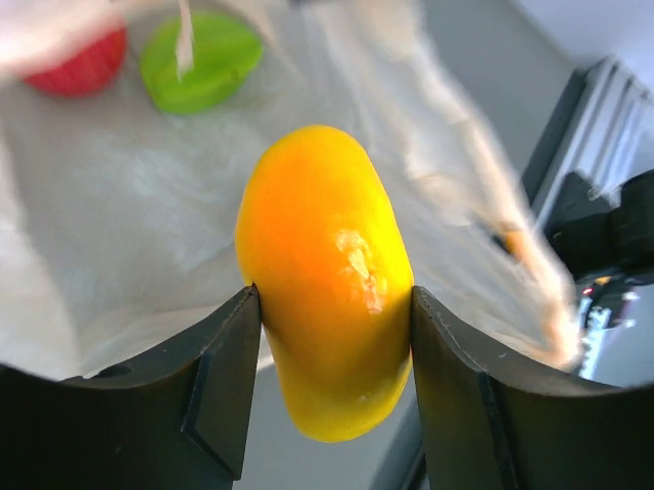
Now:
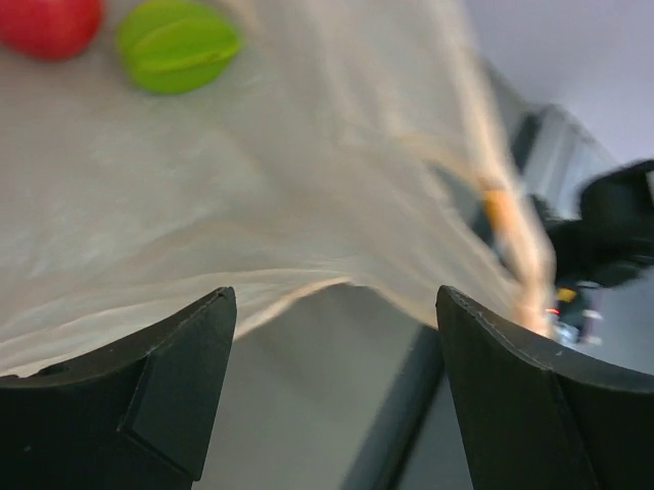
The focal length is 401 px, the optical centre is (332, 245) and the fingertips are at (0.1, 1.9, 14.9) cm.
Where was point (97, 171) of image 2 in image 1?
[140, 203]
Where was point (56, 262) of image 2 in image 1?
[117, 297]
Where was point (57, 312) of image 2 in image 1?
[123, 342]
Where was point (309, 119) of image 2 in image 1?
[336, 123]
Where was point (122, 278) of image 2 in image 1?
[174, 305]
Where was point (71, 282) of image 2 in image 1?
[131, 314]
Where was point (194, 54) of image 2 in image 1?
[217, 74]
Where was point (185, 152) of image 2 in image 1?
[219, 172]
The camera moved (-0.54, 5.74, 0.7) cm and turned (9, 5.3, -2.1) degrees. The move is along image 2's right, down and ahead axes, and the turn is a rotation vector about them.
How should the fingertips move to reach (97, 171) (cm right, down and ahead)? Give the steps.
Same point in image 1: (140, 203)
Lens distortion: small
With the camera's turn undone = (140, 203) rotated by (-9, -5.3, 2.1) degrees = (94, 258)
Parallax in y = 258 - 171 = 87 px
Pixels from centre = 258 - 245 = 13 px
Depth = (focal length * move down - pixels from centre * move ahead) / parallax = (401 * 5.74 - 13 * 0.7) / 87 = (2301.74 - 9.1) / 87 = 2292.64 / 87 = 26.4 cm
Right of the camera: about -15.7 cm
Down from the camera: about -5.0 cm
Offset = (right, down, depth) - fingertips = (-15.7, -5.0, 26.4) - (0.1, 1.9, 14.9) = (-15.8, -6.9, 11.5) cm
Is that point where the fingertips would close? no
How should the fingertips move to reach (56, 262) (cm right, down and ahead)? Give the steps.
Same point in image 1: (117, 297)
Lens distortion: small
With the camera's turn undone = (117, 297) rotated by (-9, -5.3, 2.1) degrees = (55, 359)
Parallax in y = 359 - 262 = 97 px
Pixels from centre = 359 - 245 = 114 px
Depth = (focal length * move down - pixels from centre * move ahead) / parallax = (401 * 5.74 - 114 * 0.7) / 97 = (2301.74 - 79.8) / 97 = 2221.94 / 97 = 22.9 cm
Right of the camera: about -16.0 cm
Down from the camera: about 1.0 cm
Offset = (right, down, depth) - fingertips = (-16.0, 1.0, 22.9) - (0.1, 1.9, 14.9) = (-16.1, -0.9, 8.0) cm
Is that point where the fingertips would close? no
